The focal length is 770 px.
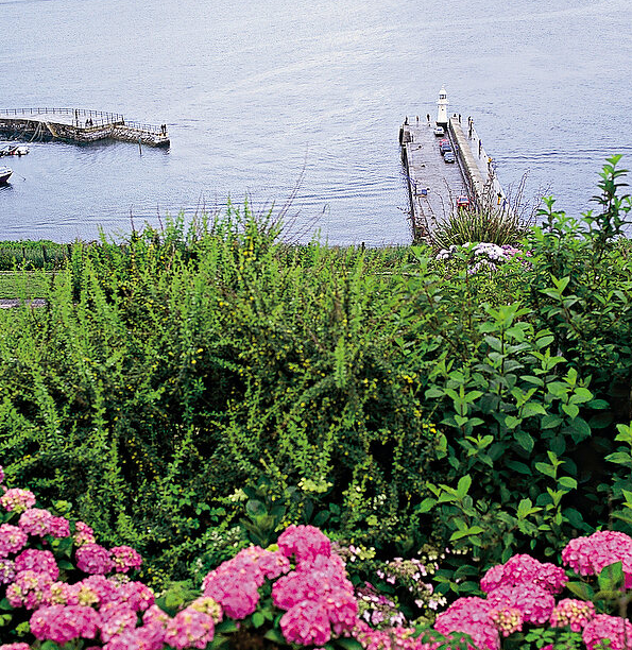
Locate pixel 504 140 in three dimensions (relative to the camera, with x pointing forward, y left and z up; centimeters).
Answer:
(5169, -1280, 1253)

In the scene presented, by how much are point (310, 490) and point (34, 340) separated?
2.02 meters

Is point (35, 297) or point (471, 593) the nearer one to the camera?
point (471, 593)

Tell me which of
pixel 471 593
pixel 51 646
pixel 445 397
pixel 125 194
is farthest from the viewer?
pixel 125 194

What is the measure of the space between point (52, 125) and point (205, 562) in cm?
6814

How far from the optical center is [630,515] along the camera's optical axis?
9.98ft

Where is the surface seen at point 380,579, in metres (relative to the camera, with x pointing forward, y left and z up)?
(3.07, -0.26, -1.02)

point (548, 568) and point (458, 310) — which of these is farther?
point (458, 310)

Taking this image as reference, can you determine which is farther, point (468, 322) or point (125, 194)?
point (125, 194)

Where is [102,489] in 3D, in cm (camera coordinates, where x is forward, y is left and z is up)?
(344, 94, -73)

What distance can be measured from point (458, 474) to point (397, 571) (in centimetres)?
76

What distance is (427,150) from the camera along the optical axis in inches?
1870

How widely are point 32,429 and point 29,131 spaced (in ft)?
220

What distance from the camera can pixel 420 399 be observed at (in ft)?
12.2

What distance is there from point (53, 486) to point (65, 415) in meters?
0.34

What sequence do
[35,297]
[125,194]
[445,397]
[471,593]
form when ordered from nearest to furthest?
[471,593] → [445,397] → [35,297] → [125,194]

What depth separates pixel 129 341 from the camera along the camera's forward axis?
4029mm

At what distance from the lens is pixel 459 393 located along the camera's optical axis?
3.47 meters

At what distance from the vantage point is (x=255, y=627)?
2447 millimetres

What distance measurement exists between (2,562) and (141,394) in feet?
3.49

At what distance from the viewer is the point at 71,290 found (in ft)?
15.0

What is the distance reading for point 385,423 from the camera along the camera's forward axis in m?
3.59

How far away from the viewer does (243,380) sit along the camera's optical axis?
4069mm
